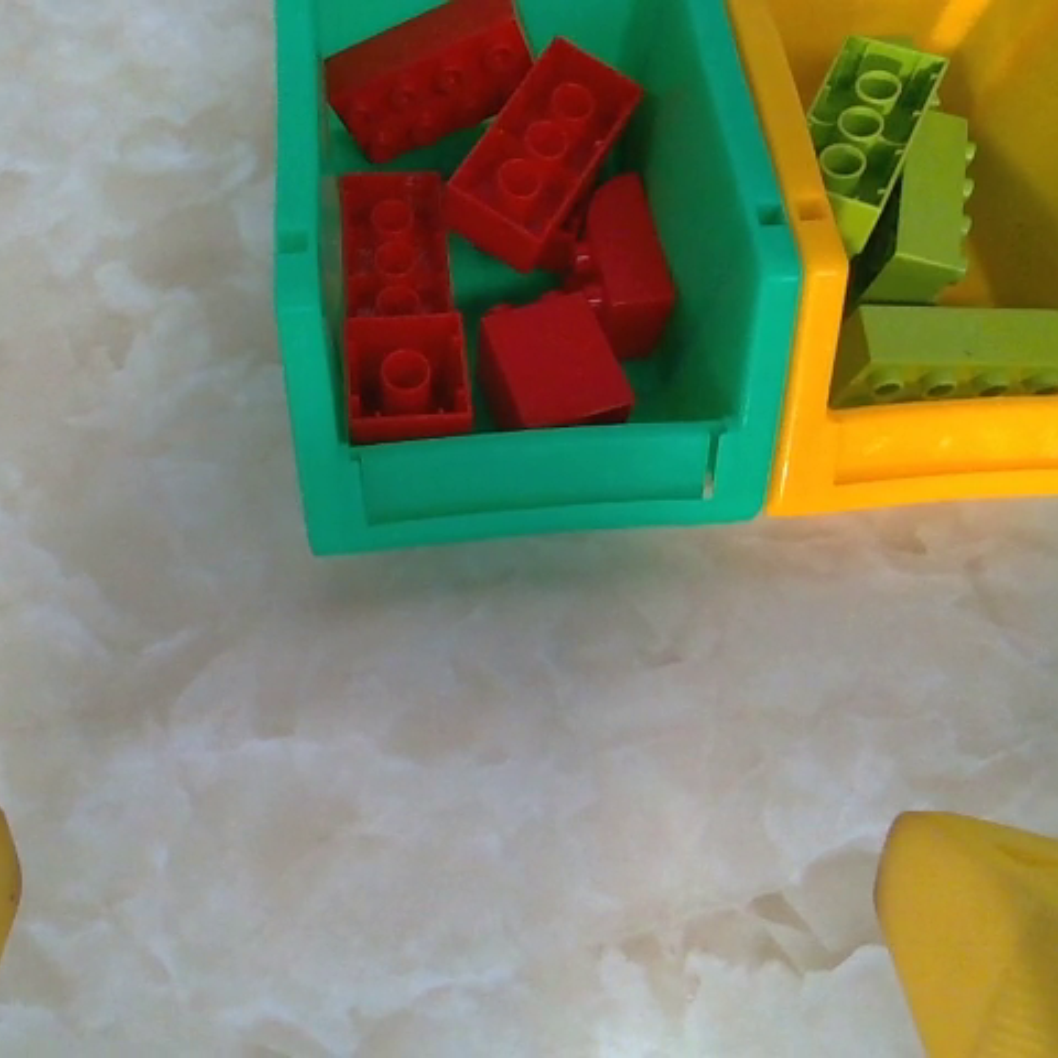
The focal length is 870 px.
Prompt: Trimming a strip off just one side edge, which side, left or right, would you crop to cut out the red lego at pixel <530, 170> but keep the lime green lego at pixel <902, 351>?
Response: left

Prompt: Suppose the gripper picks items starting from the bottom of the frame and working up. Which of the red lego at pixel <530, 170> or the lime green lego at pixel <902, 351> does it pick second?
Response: the red lego

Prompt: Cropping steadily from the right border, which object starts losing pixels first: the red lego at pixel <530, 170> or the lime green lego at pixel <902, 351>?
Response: the lime green lego

